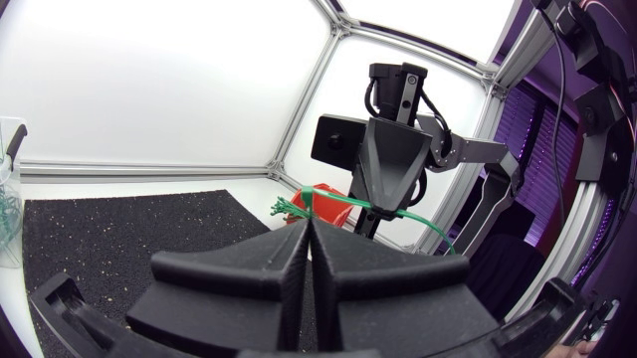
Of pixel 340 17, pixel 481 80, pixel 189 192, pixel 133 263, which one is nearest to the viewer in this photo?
pixel 133 263

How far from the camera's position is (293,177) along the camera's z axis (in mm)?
1012

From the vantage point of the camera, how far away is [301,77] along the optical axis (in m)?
0.896

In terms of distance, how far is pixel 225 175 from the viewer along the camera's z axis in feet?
2.529

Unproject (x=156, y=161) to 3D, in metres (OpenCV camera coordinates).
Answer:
(-0.444, -0.003, 0.550)

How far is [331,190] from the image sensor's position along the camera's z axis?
811 mm

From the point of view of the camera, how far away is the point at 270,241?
2.67 inches

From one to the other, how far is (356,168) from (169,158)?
2.027 feet

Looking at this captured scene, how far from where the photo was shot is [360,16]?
2.491ft

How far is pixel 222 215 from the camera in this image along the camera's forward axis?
1.755ft

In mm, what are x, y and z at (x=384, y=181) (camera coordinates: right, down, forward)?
(41, 10, 118)

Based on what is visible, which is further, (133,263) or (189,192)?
(189,192)

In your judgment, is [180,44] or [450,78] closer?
[180,44]

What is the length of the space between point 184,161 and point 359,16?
2.798 feet

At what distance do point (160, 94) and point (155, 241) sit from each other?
0.364 meters

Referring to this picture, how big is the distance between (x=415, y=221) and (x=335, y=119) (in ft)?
2.381

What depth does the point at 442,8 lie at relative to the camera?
0.473 m
